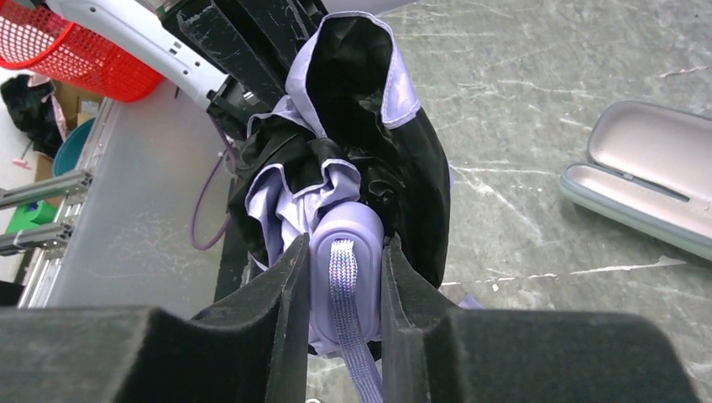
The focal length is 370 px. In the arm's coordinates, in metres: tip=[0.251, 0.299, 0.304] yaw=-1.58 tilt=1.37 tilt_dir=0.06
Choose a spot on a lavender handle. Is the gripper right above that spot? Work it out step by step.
Lavender handle: at (344, 269)
Going straight down, the gripper lands at: (348, 245)
Offset right in the picture ≈ 0.007 m
Offset up in the picture ≈ -0.017 m
Picture right, in the arm's axes = (cos(yaw), sin(yaw)) = (cos(-1.58), sin(-1.58)) = (-0.009, -1.000)
Picture up, in the arm's axes = (-sin(yaw), cos(yaw)) = (1.000, -0.009)
Move = offset right * picture right + offset up * picture up = 0.007 * (-0.009, -1.000) + (-0.017) * (1.000, -0.009) = (-0.017, -0.007) m
Goal = tip + move = (0.251, 0.299) + (-0.017, -0.007) = (0.234, 0.292) m
Length of the move = sqrt((-0.017)^2 + (-0.007)^2) = 0.018 m
Lined up (within 0.02 m)? 0.018 < 0.02, so yes
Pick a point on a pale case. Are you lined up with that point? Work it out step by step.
Pale case: at (646, 185)
Going straight down, the gripper lands at: (348, 245)
Offset right in the picture ≈ 0.226 m
Offset up in the picture ≈ 0.140 m
Picture right, in the arm's axes = (cos(yaw), sin(yaw)) = (cos(-1.58), sin(-1.58)) = (-0.009, -1.000)
Picture up, in the arm's axes = (-sin(yaw), cos(yaw)) = (1.000, -0.009)
Move = offset right * picture right + offset up * picture up = 0.226 * (-0.009, -1.000) + 0.140 * (1.000, -0.009) = (0.138, -0.227) m
Goal = tip + move = (0.251, 0.299) + (0.138, -0.227) = (0.389, 0.072) m
Length of the move = sqrt(0.138^2 + (-0.227)^2) = 0.266 m
Lined up (within 0.02 m)? 0.266 >= 0.02, so no
